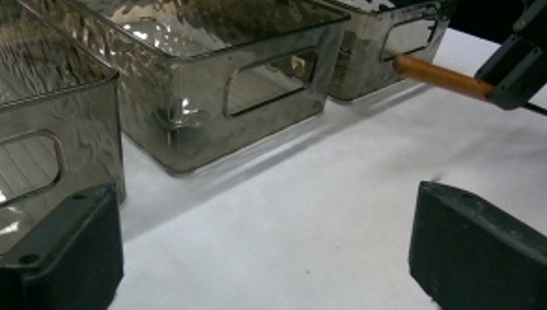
The spot at pixel (394, 281) has a depth from the camera of 20.4 centimetres.
Of the pair the spot at pixel (497, 299) and the spot at pixel (424, 277), the one farther out is the spot at pixel (424, 277).
The camera sees the spot at pixel (402, 30) at a depth of 35.7 centimetres.
Measured from the camera, the closer of the spot at pixel (297, 286) and the spot at pixel (454, 249) is the spot at pixel (454, 249).
From where the picture was taken, the spot at pixel (77, 217) is about 7.7 centimetres away.
